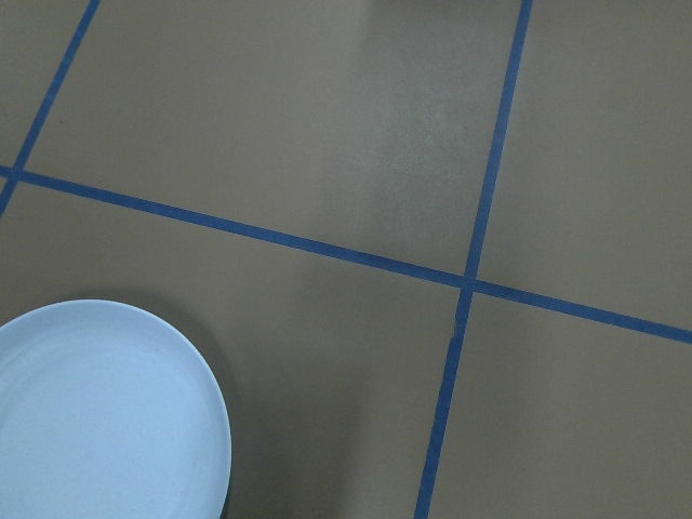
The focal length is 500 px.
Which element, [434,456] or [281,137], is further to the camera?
[281,137]

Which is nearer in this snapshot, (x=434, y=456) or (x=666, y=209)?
(x=434, y=456)

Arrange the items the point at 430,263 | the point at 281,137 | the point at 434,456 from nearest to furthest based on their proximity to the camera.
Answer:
the point at 434,456 → the point at 430,263 → the point at 281,137

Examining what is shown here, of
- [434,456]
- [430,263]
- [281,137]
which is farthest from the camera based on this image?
[281,137]

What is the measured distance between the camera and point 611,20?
46.3cm

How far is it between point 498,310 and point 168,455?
27.8 centimetres

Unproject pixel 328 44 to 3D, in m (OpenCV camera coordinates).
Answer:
(-0.018, -0.197, 0.462)

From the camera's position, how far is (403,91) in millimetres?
449

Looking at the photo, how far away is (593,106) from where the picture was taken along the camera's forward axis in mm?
442

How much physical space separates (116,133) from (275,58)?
157 mm

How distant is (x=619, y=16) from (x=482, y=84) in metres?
0.149

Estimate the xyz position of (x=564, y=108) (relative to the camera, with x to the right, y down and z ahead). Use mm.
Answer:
(192, -132, 442)

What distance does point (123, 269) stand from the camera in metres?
0.413

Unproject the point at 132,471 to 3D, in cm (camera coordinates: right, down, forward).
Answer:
(-16.1, 16.0, 37.3)

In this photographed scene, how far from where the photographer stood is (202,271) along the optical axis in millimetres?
412

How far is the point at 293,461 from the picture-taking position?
14.80 inches

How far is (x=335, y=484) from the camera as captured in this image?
0.371 metres

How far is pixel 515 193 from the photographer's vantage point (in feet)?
1.388

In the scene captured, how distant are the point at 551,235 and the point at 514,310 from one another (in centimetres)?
7.2

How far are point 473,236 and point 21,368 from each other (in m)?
0.373

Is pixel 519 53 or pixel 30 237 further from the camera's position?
pixel 519 53

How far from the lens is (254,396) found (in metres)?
0.388

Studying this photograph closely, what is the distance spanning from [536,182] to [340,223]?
171 mm
